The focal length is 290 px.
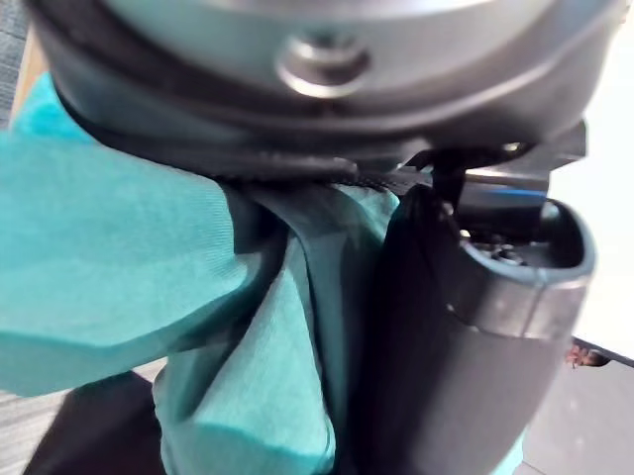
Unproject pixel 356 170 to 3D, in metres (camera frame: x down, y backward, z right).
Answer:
(-0.017, -0.062, 0.006)

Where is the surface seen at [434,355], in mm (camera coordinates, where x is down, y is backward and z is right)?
(17, -48, 17)

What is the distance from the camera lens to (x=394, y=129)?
4.9 centimetres

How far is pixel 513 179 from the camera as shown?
0.049 meters

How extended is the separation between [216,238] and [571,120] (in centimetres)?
6.4

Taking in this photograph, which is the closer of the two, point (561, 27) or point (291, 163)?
point (561, 27)

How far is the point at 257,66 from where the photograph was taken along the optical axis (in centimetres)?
4.2

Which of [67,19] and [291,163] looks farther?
[291,163]

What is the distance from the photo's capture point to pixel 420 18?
1.41 inches

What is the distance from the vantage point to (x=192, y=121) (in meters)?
0.049

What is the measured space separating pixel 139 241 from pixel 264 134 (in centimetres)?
2.8

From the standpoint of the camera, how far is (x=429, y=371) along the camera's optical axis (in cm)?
5.0

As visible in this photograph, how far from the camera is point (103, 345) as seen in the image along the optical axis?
0.167 ft

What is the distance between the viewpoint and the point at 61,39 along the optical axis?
39 millimetres

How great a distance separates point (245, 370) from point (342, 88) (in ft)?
0.168

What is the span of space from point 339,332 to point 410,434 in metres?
0.022
